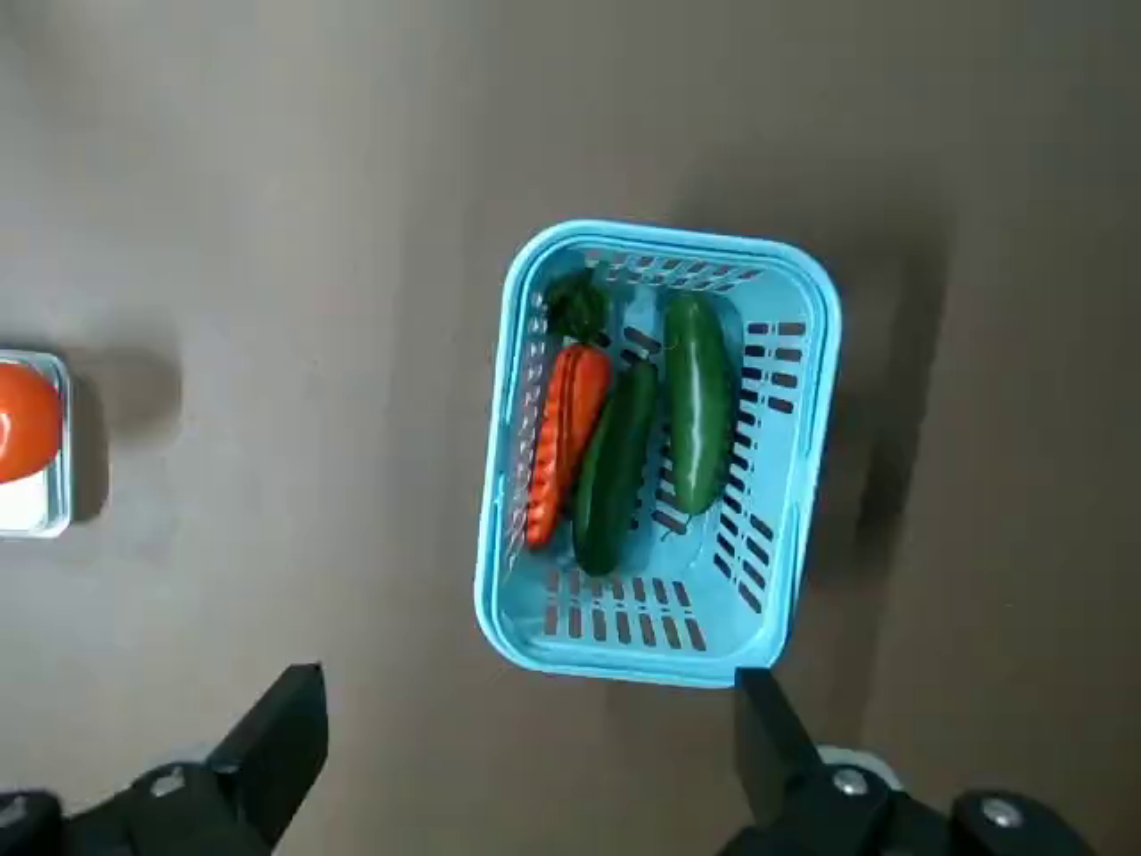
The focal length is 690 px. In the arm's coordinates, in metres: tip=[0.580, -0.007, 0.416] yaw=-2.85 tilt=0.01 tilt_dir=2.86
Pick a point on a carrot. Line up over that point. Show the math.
Carrot: at (566, 441)
Spot straight below the gripper: (560, 443)
Offset right in the image ≈ 0.004 m
Offset up in the image ≈ 0.002 m
Image right, in the arm's axes = (cos(yaw), sin(yaw)) = (cos(-2.85), sin(-2.85)) = (-0.958, -0.287)
Image up, in the arm's axes = (-sin(yaw), cos(yaw)) = (0.287, -0.958)
Move = offset right × image right + offset up × image up = 0.004 × (-0.958, -0.287) + 0.002 × (0.287, -0.958) = (-0.003, -0.003) m
Target = tip + move = (0.580, -0.007) + (-0.003, -0.003) = (0.577, -0.010) m
Length of the move = √((-0.003)² + (-0.003)²) = 0.004 m
Already lined up (within 0.02 m)? 0.004 < 0.02, so yes
